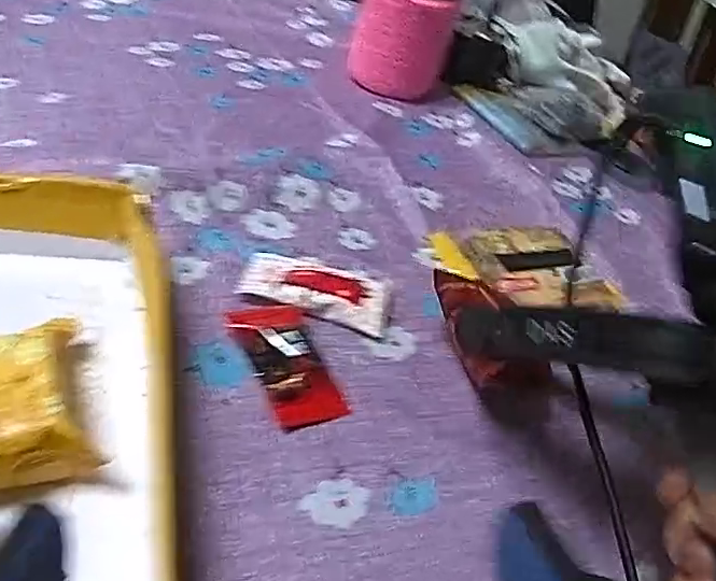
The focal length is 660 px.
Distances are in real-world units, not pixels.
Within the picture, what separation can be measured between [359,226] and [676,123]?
0.706 feet

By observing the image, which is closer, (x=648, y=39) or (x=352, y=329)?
(x=352, y=329)

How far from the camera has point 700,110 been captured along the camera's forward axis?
201mm

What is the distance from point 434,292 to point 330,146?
134 mm

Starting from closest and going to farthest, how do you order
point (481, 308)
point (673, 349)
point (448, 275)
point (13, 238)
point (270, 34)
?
point (673, 349) → point (481, 308) → point (13, 238) → point (448, 275) → point (270, 34)

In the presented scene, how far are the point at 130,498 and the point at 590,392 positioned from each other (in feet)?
0.77

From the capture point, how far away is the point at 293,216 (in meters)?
0.37

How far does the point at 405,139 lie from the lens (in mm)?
480

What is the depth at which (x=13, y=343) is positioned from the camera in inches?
8.84

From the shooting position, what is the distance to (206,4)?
605 mm

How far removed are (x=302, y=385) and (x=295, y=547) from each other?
2.98 inches

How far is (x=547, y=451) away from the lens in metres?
0.29

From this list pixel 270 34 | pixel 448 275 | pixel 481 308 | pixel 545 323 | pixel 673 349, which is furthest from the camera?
pixel 270 34

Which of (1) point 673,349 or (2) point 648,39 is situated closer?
(1) point 673,349

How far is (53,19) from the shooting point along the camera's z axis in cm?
52.9

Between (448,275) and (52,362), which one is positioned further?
(448,275)

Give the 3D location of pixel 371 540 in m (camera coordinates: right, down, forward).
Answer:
(0.007, 0.094, 0.238)

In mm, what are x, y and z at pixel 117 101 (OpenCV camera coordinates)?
(-167, -137, 437)

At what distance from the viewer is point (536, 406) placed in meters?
0.31

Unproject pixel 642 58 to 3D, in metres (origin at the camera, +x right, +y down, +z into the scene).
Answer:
(0.247, -0.200, 0.508)

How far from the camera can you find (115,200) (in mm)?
297

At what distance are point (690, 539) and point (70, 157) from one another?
370mm

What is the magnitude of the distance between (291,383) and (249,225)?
11.3cm
